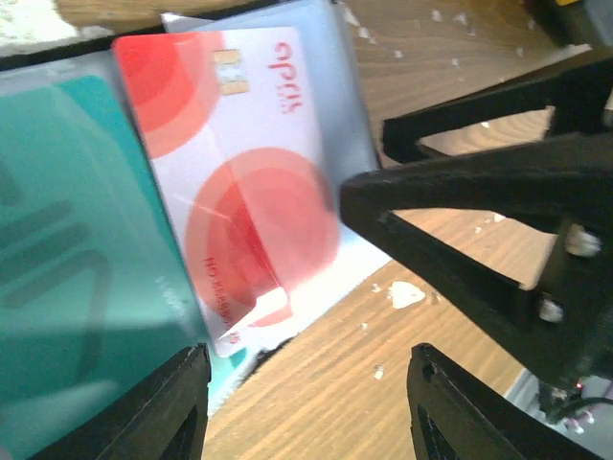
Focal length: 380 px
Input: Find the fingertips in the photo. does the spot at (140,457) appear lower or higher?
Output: In the photo, the spot at (140,457) appears lower than the fingertips.
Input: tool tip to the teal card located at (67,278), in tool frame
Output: The displacement from the fingertips to the teal card located at (67,278) in the end-effector frame is 5.4 cm to the left, 2.7 cm up and 0.1 cm back.
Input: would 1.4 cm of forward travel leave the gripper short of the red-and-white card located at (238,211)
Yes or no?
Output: yes
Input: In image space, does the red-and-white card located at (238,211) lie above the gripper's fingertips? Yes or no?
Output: Yes.
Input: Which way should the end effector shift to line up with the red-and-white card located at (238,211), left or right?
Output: For alignment with the red-and-white card located at (238,211), the direction of travel is left.
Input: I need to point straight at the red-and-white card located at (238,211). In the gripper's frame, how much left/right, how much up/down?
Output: To line the gripper up with the red-and-white card located at (238,211) in its own frame, it should move 2.0 cm to the left and 3.1 cm up.
